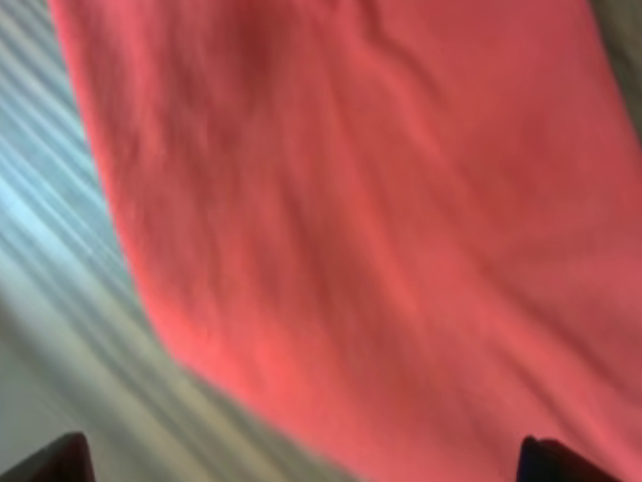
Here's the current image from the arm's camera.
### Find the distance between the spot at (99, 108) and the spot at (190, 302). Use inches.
3.0 in

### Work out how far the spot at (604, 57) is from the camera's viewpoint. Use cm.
16.1 cm

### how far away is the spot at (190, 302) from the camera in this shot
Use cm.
20.7 cm

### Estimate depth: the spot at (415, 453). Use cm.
19.1 cm

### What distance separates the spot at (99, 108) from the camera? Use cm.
20.7 cm

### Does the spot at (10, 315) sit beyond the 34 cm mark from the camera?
No

